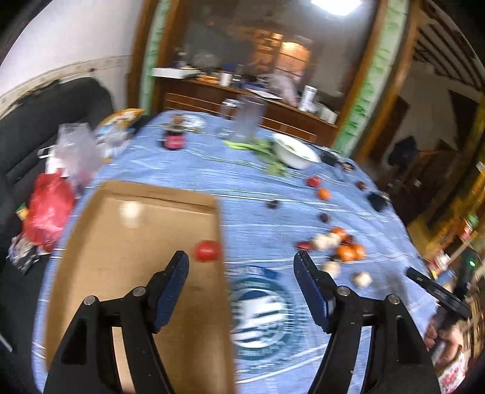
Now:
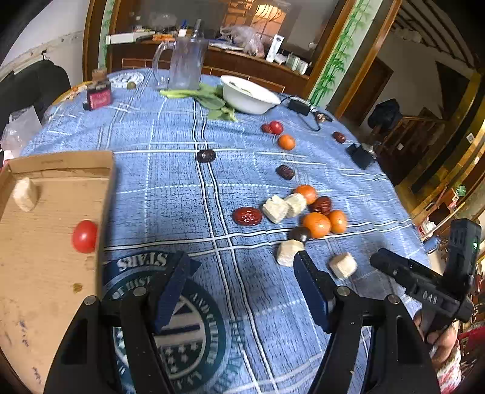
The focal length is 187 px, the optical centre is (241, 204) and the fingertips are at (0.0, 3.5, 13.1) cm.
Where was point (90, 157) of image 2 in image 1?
[198, 197]
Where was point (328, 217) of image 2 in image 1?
[352, 249]
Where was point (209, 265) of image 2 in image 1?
[285, 275]
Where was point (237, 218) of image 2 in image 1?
[298, 247]
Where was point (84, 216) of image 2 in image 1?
[198, 239]
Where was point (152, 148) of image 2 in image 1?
[235, 194]
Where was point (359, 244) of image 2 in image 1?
[374, 268]
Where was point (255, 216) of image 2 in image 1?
[308, 247]
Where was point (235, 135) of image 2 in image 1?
[289, 188]
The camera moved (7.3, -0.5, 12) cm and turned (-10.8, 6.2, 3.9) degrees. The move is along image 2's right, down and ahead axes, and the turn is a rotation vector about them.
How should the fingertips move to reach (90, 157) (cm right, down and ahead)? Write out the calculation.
Match in image 1: (198, 197)
Lens distortion: too large to triangulate
Depth ≈ 16.2 cm
Right of the camera ≈ -18.0 cm
Down from the camera ≈ -5.5 cm
From the fingertips = (right, down, depth) - fingertips = (-18.0, -5.5, 16.2) - (0.0, 3.5, 13.1) = (-18.0, -9.0, 3.1) cm
Between the fingers? no
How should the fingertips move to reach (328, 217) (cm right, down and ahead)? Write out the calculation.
Match in image 1: (352, 249)
Lens distortion: too large to triangulate
Depth ≈ 24.3 cm
Right of the camera ≈ 12.3 cm
Down from the camera ≈ 1.9 cm
From the fingertips = (right, down, depth) - fingertips = (12.3, 1.9, 24.3) - (0.0, 3.5, 13.1) = (12.3, -1.6, 11.2) cm
Between the fingers? no
